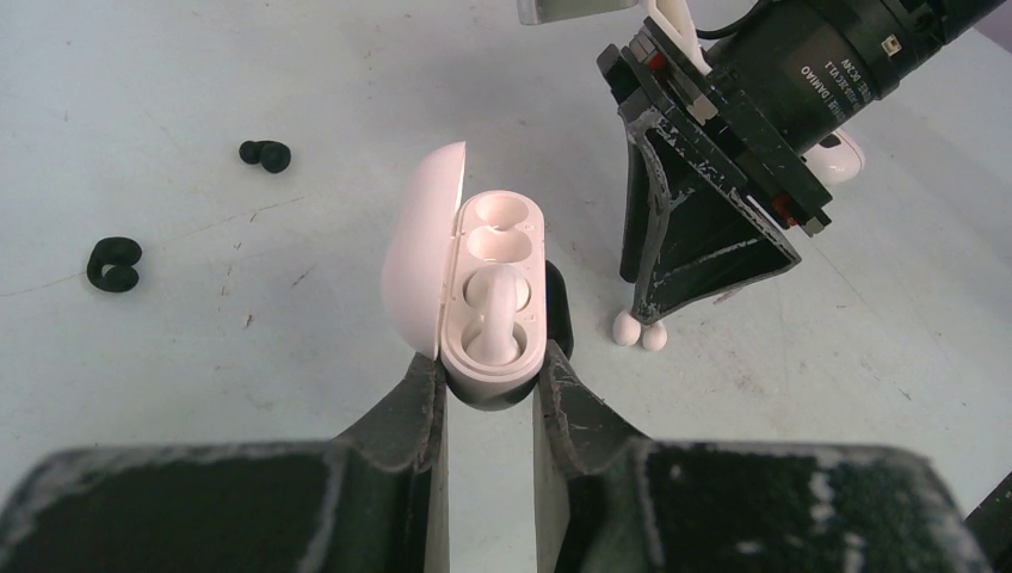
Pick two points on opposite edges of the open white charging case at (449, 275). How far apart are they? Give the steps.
Actual size ≈ 4.0 cm
Endpoints: (382, 275), (544, 275)
Size in pixels = 544 − 382 = 162 px
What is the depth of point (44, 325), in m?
0.224
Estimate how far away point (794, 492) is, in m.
0.032
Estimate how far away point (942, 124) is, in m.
0.439
